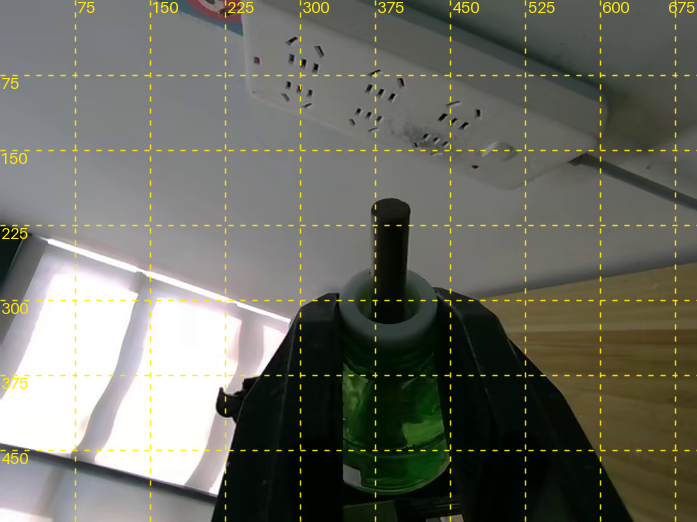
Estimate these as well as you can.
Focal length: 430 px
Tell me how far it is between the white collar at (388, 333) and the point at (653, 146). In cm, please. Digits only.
24.1
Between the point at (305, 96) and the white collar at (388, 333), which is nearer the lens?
white collar at (388, 333)
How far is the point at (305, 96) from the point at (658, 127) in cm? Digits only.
19.1
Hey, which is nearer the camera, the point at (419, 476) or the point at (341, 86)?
point at (419, 476)
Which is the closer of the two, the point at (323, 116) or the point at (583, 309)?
point at (323, 116)
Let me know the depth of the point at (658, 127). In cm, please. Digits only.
22.4
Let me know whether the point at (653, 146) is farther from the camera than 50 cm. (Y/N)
N
